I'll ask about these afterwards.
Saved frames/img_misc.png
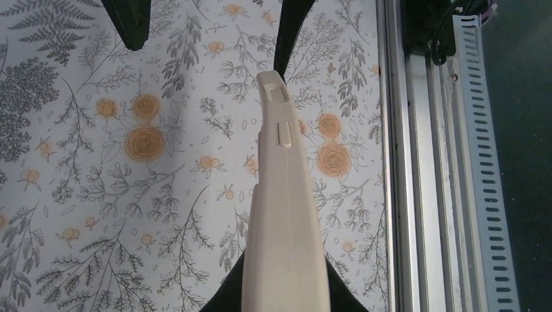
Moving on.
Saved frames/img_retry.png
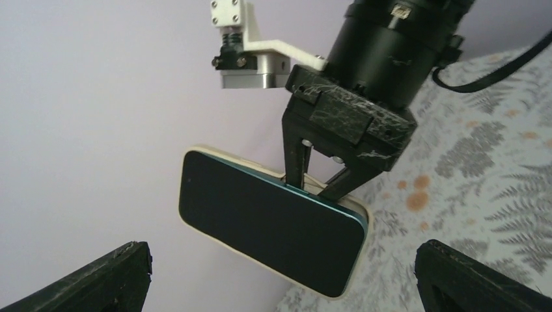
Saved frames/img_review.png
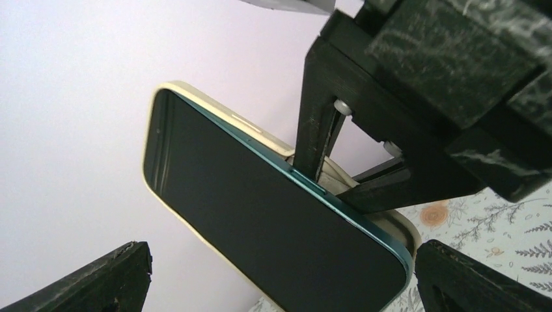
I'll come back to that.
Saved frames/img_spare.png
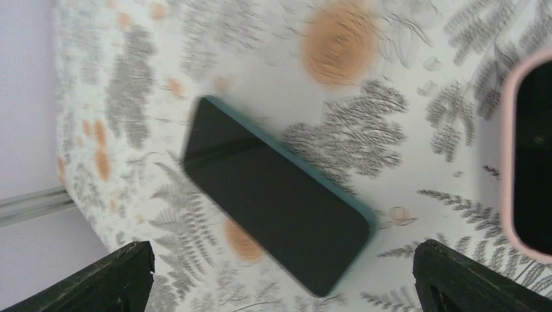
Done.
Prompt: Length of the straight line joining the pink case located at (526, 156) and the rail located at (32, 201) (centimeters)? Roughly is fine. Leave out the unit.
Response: 62

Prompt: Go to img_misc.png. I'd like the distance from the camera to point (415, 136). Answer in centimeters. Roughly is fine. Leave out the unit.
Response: 34

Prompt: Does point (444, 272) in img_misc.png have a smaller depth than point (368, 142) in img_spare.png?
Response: no

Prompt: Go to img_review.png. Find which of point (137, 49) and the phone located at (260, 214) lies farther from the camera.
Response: point (137, 49)

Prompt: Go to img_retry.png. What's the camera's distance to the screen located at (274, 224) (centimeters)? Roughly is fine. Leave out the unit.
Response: 20

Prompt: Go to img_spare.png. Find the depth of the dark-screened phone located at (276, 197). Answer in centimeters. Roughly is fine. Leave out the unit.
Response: 18

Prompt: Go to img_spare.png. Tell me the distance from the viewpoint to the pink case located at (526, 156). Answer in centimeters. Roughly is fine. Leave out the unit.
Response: 10

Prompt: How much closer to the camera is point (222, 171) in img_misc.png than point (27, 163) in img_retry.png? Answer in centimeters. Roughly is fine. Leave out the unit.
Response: 9

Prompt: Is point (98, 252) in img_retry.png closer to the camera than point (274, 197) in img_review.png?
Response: no

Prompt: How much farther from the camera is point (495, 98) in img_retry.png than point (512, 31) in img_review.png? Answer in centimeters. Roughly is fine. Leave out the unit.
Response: 46

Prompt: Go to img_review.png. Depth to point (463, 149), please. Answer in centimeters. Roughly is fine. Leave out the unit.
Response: 6

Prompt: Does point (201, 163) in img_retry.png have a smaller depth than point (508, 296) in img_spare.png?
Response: no

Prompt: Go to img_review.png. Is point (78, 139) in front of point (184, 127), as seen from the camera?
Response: no

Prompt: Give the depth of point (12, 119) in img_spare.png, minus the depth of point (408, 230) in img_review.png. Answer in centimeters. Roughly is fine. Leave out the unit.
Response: 27

